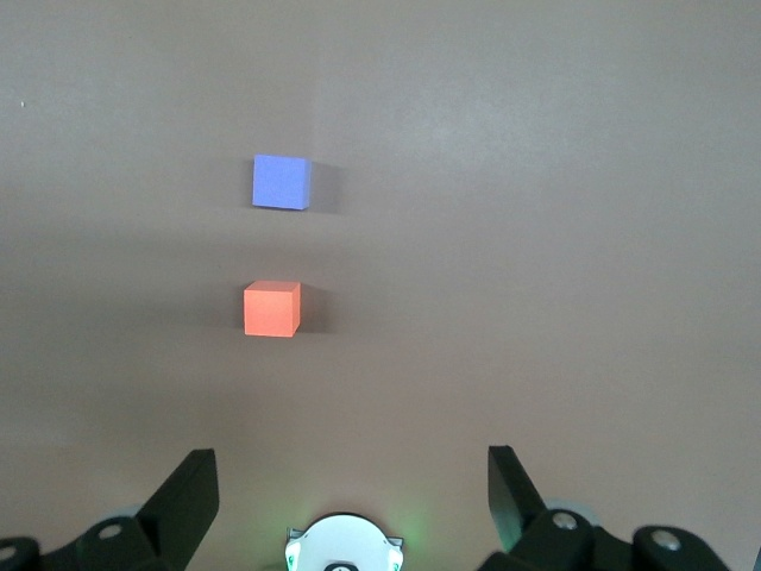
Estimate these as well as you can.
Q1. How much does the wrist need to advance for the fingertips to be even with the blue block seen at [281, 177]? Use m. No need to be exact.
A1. ~0.40 m

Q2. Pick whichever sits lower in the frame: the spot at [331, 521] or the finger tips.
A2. the spot at [331, 521]

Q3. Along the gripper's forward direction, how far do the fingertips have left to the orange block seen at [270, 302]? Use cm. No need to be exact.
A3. ~42 cm

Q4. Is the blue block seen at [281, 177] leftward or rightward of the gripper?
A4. left

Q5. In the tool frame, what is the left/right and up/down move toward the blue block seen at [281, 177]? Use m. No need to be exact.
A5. left 0.11 m and up 0.14 m

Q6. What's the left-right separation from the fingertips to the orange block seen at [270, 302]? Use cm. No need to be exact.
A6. left 13 cm

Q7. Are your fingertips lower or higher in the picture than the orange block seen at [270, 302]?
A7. lower

